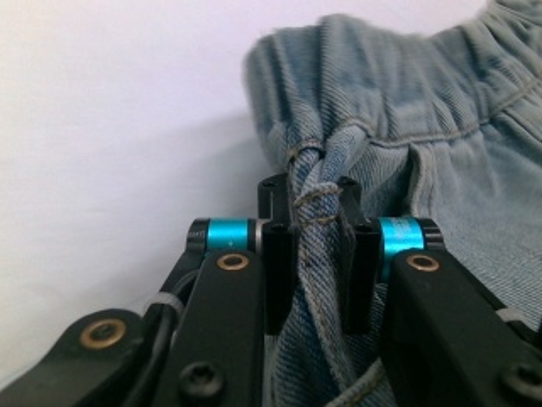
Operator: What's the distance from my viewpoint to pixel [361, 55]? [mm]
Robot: roughly 151 millimeters
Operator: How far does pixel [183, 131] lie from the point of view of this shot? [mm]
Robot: roughly 148 millimeters
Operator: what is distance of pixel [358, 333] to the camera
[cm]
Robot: roughly 8.7 centimeters
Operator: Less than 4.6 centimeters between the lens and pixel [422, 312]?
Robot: no
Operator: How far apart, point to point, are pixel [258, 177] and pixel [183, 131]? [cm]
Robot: roughly 3.6 centimeters
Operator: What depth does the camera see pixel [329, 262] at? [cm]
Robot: roughly 9.3 centimeters
